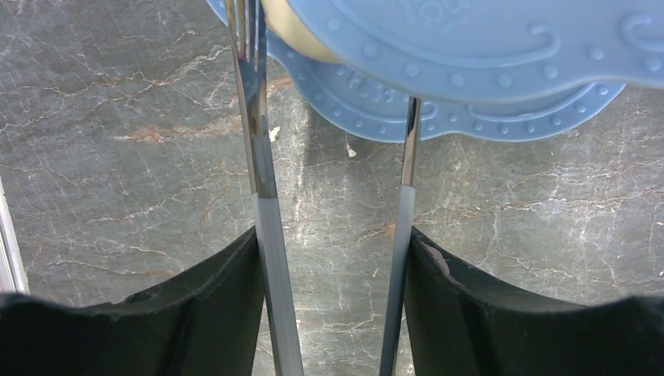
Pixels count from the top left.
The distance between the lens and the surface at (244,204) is 0.219 m.
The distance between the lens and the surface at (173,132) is 0.206 m.
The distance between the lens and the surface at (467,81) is 0.070 m.
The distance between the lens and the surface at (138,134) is 0.208 m.
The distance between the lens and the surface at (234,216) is 0.223 m.
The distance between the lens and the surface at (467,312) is 0.069 m.
